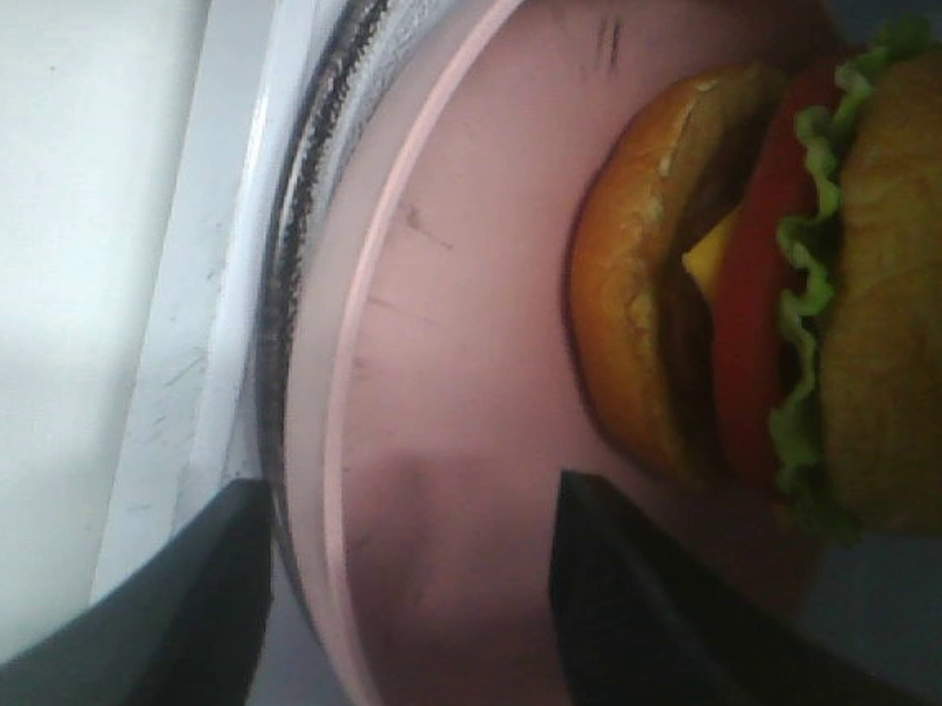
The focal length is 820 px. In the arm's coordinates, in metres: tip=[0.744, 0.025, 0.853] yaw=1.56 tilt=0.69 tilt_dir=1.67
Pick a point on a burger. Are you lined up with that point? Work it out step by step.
Burger: pixel (746, 272)
Spot straight below the gripper: (271, 443)
Error right in the picture ~ 0.082 m
Error up in the picture ~ 0.028 m
Picture right, in the arm's axes = (cos(yaw), sin(yaw)) = (cos(1.56), sin(1.56)) = (0.011, 1.000)
Picture up, in the arm's axes = (-sin(yaw), cos(yaw)) = (-1.000, 0.011)
Move = error right * picture right + error up * picture up = 0.082 * (0.011, 1.000) + 0.028 * (-1.000, 0.011) = (-0.027, 0.082) m
New position = tip + move = (0.744, 0.025) + (-0.027, 0.082) = (0.717, 0.107) m
Distance to move = sqrt((-0.027)**2 + 0.082**2) = 0.086 m
Lined up (within 0.02 m)? 0.086 >= 0.02, so no
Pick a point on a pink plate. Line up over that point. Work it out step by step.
Pink plate: pixel (462, 289)
Spot straight below the gripper: (271, 443)
Error right in the picture ~ 0.053 m
Error up in the picture ~ 0.020 m
Picture right, in the arm's axes = (cos(yaw), sin(yaw)) = (cos(1.56), sin(1.56)) = (0.011, 1.000)
Picture up, in the arm's axes = (-sin(yaw), cos(yaw)) = (-1.000, 0.011)
Move = error right * picture right + error up * picture up = 0.053 * (0.011, 1.000) + 0.020 * (-1.000, 0.011) = (-0.019, 0.053) m
New position = tip + move = (0.744, 0.025) + (-0.019, 0.053) = (0.725, 0.078) m
Distance to move = sqrt((-0.019)**2 + 0.053**2) = 0.056 m
Already lined up (within 0.02 m)? 0.056 >= 0.02, so no
